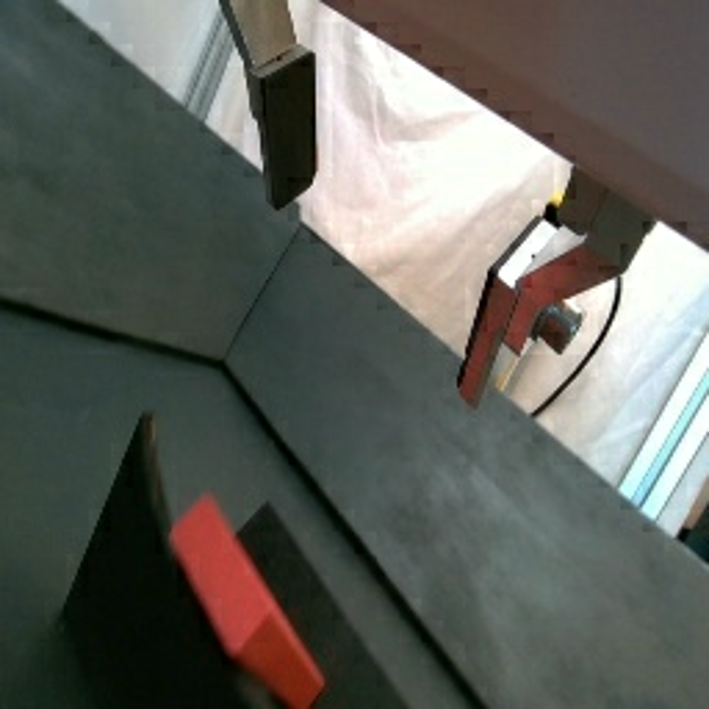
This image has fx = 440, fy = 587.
d(the spot at (198, 247), the spot at (134, 78)) (mm) = 132
the spot at (59, 535)–the spot at (546, 98) distance (mm) = 236
less depth (the spot at (198, 247) vs the spot at (533, 546)) = spot at (533, 546)
the spot at (533, 546) / the spot at (699, 289) distance (mm) = 298
the spot at (134, 78) or the spot at (51, 477) farther away = spot at (134, 78)
depth reading for the spot at (59, 535) (mm) = 204
front-most of the spot at (699, 289), the spot at (546, 98) = spot at (546, 98)
